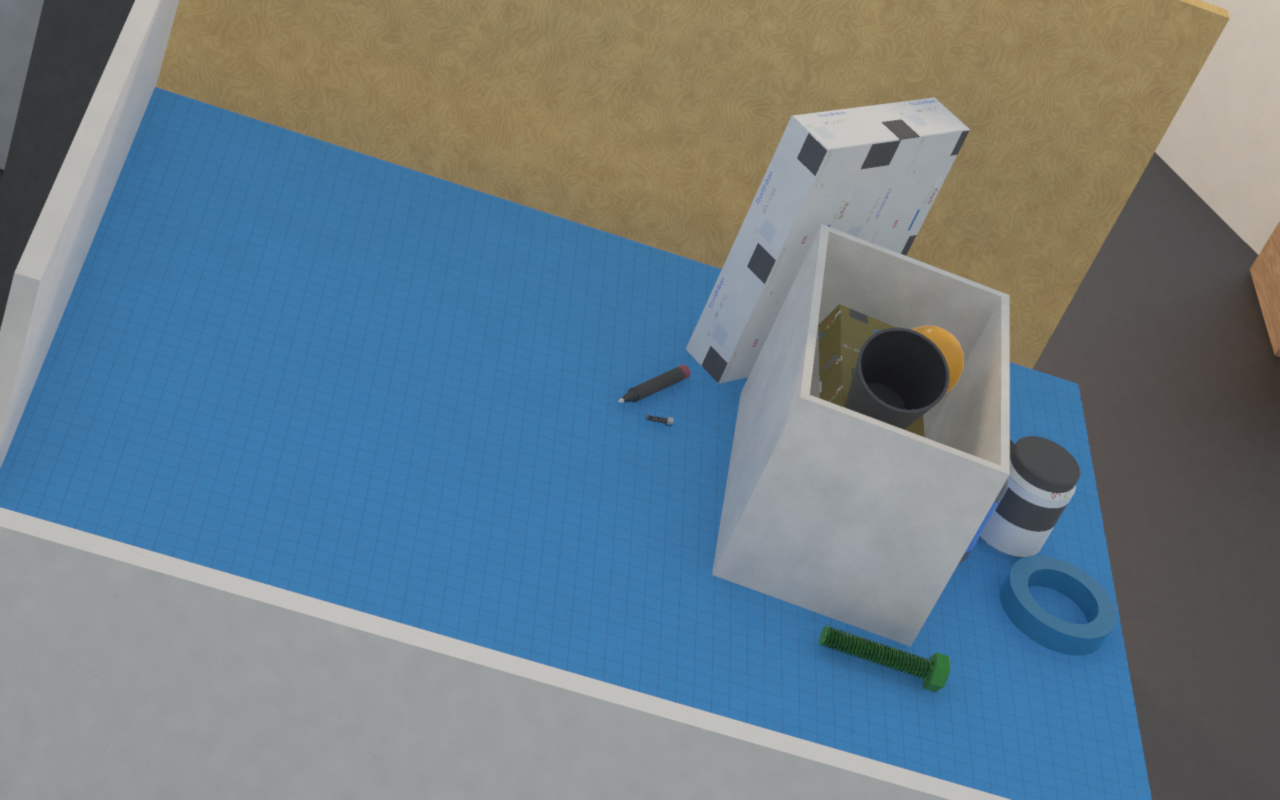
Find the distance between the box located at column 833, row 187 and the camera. Roughly 2.41 metres.
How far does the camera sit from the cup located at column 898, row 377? Roughly 2.30 metres.
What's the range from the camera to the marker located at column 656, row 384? Roughly 2.46 metres.
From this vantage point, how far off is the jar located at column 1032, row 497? Roughly 2.42 metres.
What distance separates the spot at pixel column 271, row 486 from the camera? Roughly 2.17 metres.
